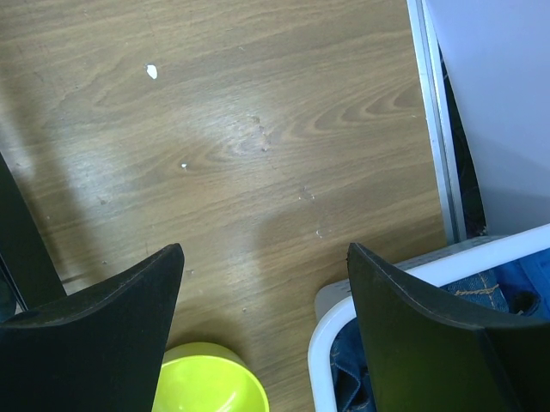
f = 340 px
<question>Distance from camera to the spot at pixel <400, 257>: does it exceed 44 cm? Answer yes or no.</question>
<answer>No.</answer>
